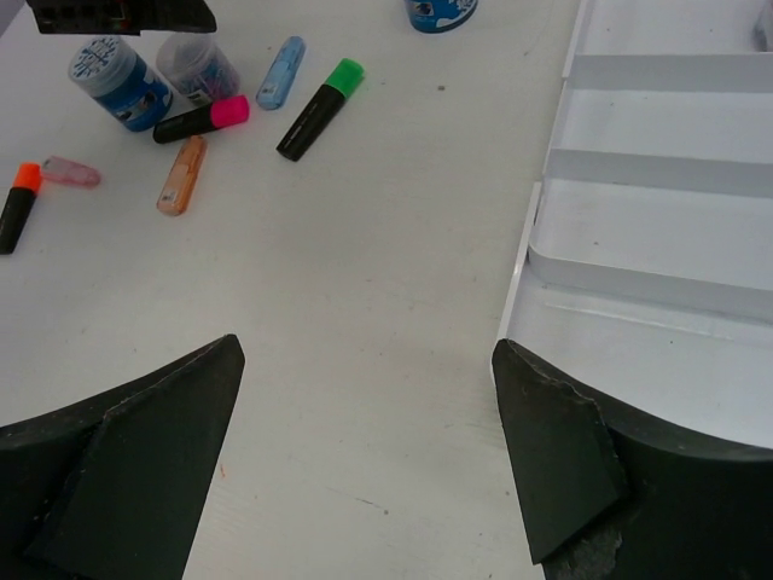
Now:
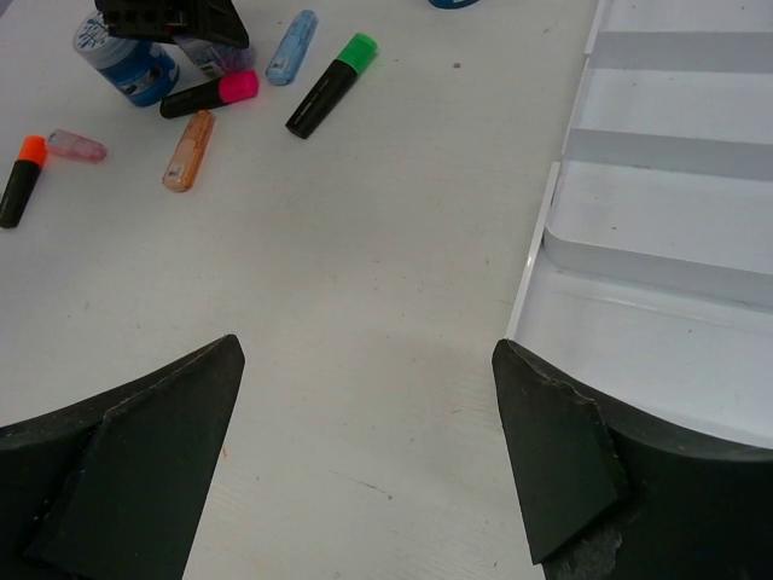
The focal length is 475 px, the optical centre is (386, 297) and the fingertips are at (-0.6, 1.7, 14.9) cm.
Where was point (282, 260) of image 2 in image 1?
[275, 281]
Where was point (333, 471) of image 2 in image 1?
[330, 488]
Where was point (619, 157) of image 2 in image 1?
[598, 176]
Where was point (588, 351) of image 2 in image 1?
[575, 363]
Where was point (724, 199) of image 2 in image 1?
[701, 215]
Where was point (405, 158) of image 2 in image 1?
[393, 179]
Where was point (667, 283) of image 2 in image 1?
[648, 296]
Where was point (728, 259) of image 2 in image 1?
[707, 271]
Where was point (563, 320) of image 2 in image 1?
[549, 334]
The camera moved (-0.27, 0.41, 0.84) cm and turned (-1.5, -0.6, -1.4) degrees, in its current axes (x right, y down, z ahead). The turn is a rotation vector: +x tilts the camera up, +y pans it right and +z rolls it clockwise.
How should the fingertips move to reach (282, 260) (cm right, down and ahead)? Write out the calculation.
In image 1: (275, 281)
Lens distortion: small
Corrected for the turn = (275, 281) rotated by (1.5, 0.6, 1.4) degrees = (281, 266)
Disparity in y = 266 − 260 = 6 px, too small to triangulate
Depth by eye ≈ 36.4 cm
Right of the camera = (x − centre x) × depth / focal length = (282 − 386) × 36.4 / 475 = -8.0 cm
Down from the camera = (y − centre y) × depth / focal length = (260 − 297) × 36.4 / 475 = -2.8 cm
Offset = (right, down, depth) − fingertips = (-8.0, -2.8, 36.4) − (-0.6, 1.7, 14.9) = (-7.4, -4.5, 21.5) cm
Between the fingers? no
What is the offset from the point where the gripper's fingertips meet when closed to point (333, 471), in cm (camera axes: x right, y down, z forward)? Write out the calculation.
In image 1: (330, 488)
Lens distortion: small
Corrected for the turn = (330, 488) rotated by (1.5, 0.6, 1.4) degrees = (331, 472)
Disparity in x = 331 − 333 = -2 px, too small to triangulate
Depth by eye ≈ 29.3 cm
Right of the camera = (x − centre x) × depth / focal length = (333 − 386) × 29.3 / 475 = -3.3 cm
Down from the camera = (y − centre y) × depth / focal length = (471 − 297) × 29.3 / 475 = 10.7 cm
Offset = (right, down, depth) − fingertips = (-3.3, 10.7, 29.3) − (-0.6, 1.7, 14.9) = (-2.7, 9.0, 14.4) cm
Between the fingers? no
